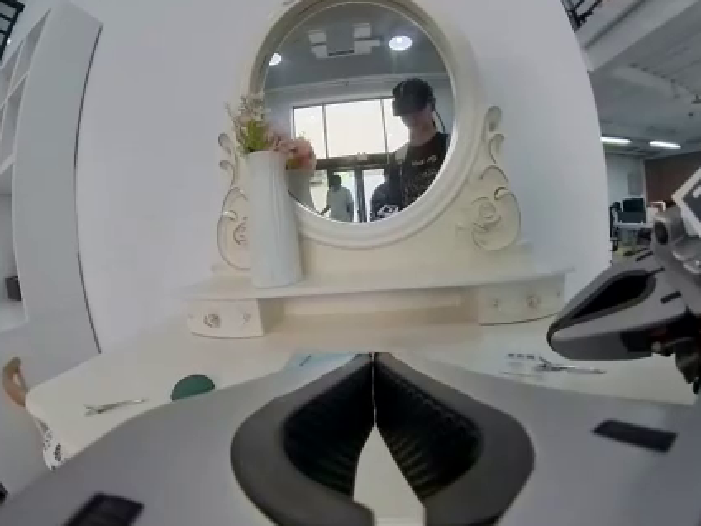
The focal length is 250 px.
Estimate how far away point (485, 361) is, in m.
0.291
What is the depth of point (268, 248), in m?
0.411
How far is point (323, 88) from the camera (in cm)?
52.4
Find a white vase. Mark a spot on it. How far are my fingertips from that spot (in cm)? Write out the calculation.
Where the fingertips would meet: at (390, 353), depth ~ 11.0 cm
White vase: at (270, 219), depth ~ 41.2 cm
Forward = object depth - fingertip depth = 41.2 - 11.0 = 30.2 cm
Right of the fingertips ~ -18.6 cm
Down from the fingertips ~ -8.8 cm
Distance = sqrt(forward**2 + right**2 + down**2) = sqrt(30.2**2 + (-18.6)**2 + (-8.8)**2) = 36.5 cm
